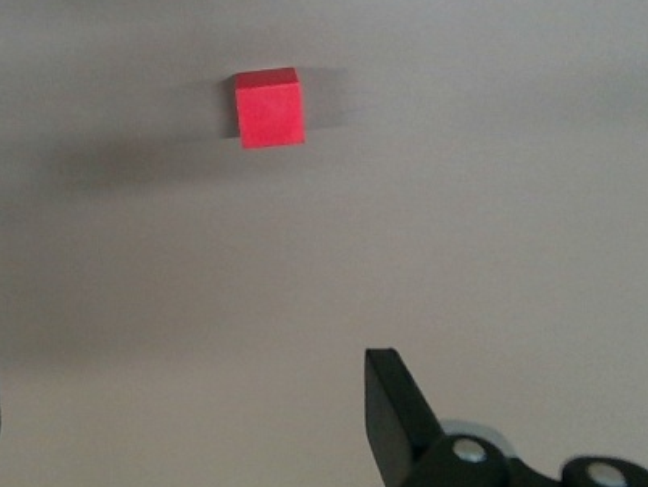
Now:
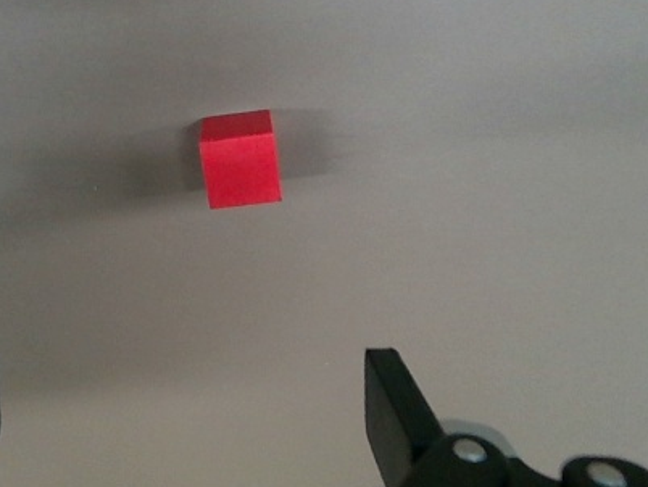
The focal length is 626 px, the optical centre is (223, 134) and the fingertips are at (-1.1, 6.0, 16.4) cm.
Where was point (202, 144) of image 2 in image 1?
[237, 91]
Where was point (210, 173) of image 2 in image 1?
[243, 115]
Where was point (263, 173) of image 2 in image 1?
[290, 118]
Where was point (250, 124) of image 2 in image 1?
[279, 77]
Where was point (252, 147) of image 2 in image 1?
[281, 94]
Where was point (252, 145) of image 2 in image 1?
[281, 93]
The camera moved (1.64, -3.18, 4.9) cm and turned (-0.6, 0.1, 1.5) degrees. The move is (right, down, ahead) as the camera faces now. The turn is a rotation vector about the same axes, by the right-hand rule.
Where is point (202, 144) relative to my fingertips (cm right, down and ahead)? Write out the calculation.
Same point in image 1: (237, 91)
Lens distortion: small
Without the rotation = (237, 91) rotated by (0.6, -0.1, -1.5) degrees = (235, 84)
Parallax in y = 84 − 144 = -60 px
Pixels from centre = 84 − 134 = -50 px
Depth = (focal length × move down − pixels from centre × move ahead) ÷ parallax = (626 × (-3.18) − (-50) × 4.9) ÷ (-60) = (-1990.68 − (-245)) ÷ (-60) = -1745.68 ÷ (-60) = 29.1 cm
Right of the camera = (x − centre x) × depth ÷ focal length = (202 − 223) × 29.1 ÷ 626 = -1.0 cm
Down from the camera = (y − centre y) × depth ÷ focal length = (144 − 134) × 29.1 ÷ 626 = 0.5 cm
Offset = (right, down, depth) − fingertips = (-1.0, 0.5, 29.1) − (-1.1, 6.0, 16.4) = (0.1, -5.5, 12.7) cm
Between the fingers? no
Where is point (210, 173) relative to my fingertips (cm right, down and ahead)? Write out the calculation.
Same point in image 1: (243, 115)
Lens distortion: small
Without the rotation = (243, 115) rotated by (0.6, -0.1, -1.5) degrees = (241, 108)
Parallax in y = 108 − 173 = -65 px
Pixels from centre = 108 − 134 = -26 px
Depth = (focal length × move down − pixels from centre × move ahead) ÷ parallax = (626 × (-3.18) − (-26) × 4.9) ÷ (-65) = (-1990.68 − (-127.4)) ÷ (-65) = -1863.28 ÷ (-65) = 28.7 cm
Right of the camera = (x − centre x) × depth ÷ focal length = (210 − 223) × 28.7 ÷ 626 = -0.6 cm
Down from the camera = (y − centre y) × depth ÷ focal length = (173 − 134) × 28.7 ÷ 626 = 1.8 cm
Offset = (right, down, depth) − fingertips = (-0.6, 1.8, 28.7) − (-1.1, 6.0, 16.4) = (0.5, -4.2, 12.3) cm
Between the fingers? no
